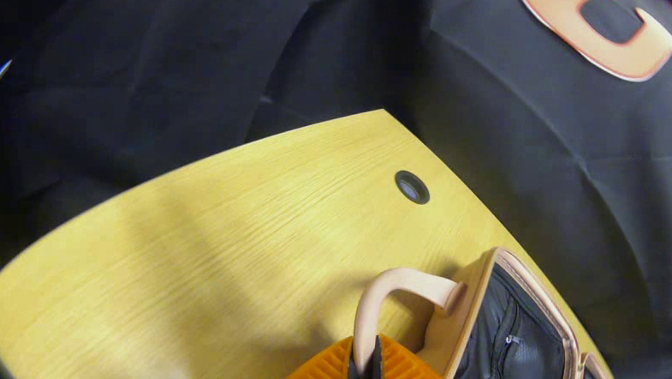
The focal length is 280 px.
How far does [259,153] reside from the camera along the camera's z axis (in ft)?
0.849

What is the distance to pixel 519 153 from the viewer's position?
1.206ft

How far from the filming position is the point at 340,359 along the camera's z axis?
0.331ft

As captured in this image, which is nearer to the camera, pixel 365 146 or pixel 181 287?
pixel 181 287

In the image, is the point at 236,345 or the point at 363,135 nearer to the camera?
the point at 236,345

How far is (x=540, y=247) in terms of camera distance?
1.271 feet

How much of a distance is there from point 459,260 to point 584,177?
27.9 cm

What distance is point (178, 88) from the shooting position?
431mm

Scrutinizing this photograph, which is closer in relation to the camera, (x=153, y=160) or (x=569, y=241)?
(x=569, y=241)

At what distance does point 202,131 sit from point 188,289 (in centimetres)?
47.9

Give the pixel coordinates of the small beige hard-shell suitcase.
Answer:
(485, 298)

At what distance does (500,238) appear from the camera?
37.6 cm

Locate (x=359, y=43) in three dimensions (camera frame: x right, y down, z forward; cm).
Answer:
(3.4, -31.9, 45.5)

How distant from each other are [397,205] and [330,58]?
0.379 metres

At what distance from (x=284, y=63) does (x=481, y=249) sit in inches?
21.34

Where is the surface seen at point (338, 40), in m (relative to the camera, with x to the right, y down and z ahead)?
(-0.006, -0.330, 0.463)

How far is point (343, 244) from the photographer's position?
22.7 cm

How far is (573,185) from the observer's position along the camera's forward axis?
321 mm
